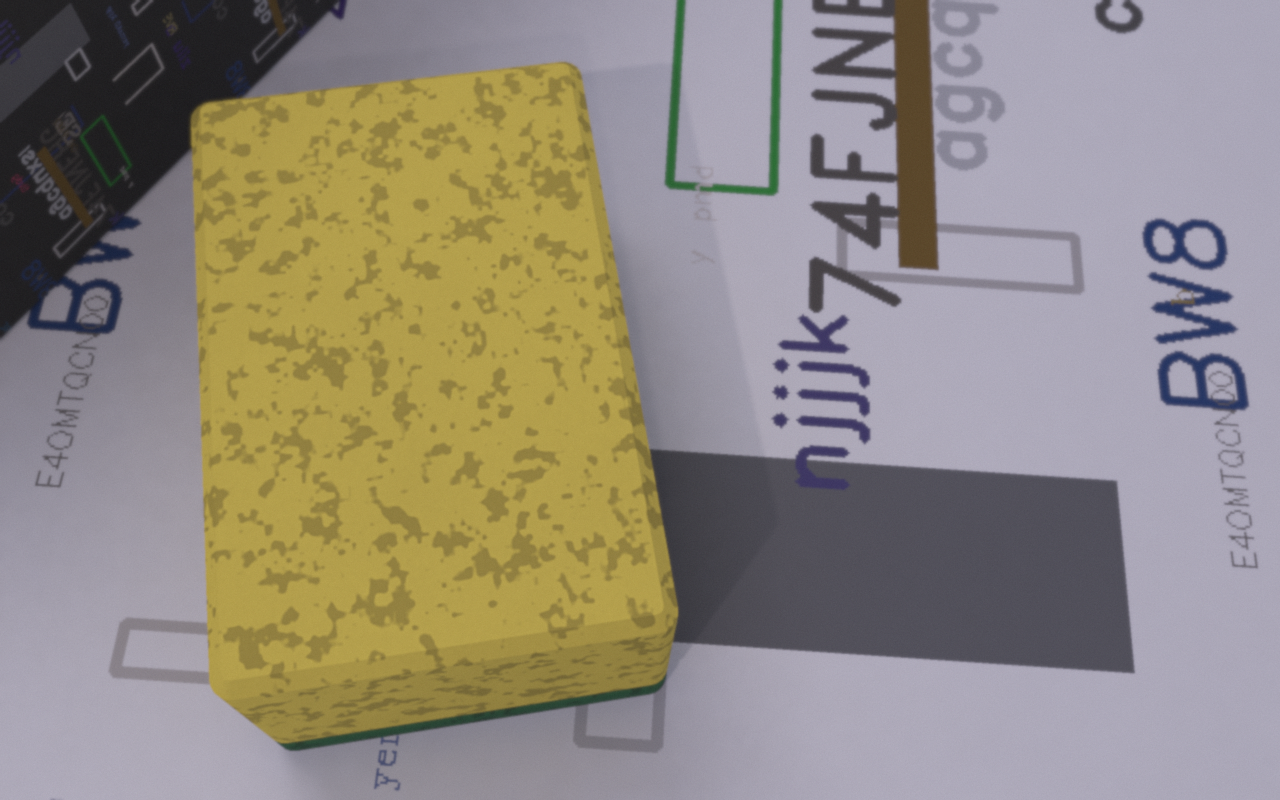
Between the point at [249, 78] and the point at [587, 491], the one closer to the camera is the point at [587, 491].
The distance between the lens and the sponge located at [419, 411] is 18 cm.
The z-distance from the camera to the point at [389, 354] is 19 cm.
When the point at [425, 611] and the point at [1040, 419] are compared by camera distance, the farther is the point at [1040, 419].
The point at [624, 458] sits 18 cm from the camera.
